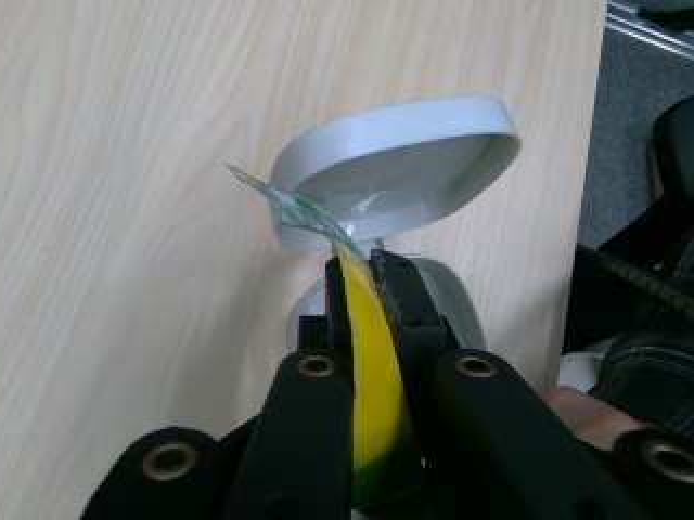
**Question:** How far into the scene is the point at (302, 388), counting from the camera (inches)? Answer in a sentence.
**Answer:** The estimated depth of the point at (302, 388) from the camera is 3in.

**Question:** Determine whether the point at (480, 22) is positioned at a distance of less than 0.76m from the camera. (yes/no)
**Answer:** Yes

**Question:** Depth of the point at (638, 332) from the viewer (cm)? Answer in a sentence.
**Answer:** The estimated depth of the point at (638, 332) from the camera is 29cm.

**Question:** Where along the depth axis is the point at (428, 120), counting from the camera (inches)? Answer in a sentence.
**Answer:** The distance between the lens and the point at (428, 120) is 5in.

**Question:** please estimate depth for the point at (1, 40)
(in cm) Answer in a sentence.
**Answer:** The distance between the lens and the point at (1, 40) is 29cm.

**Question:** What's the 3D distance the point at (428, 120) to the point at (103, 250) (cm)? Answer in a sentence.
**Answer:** The Euclidean distance from the point at (428, 120) to the point at (103, 250) measures 22cm.

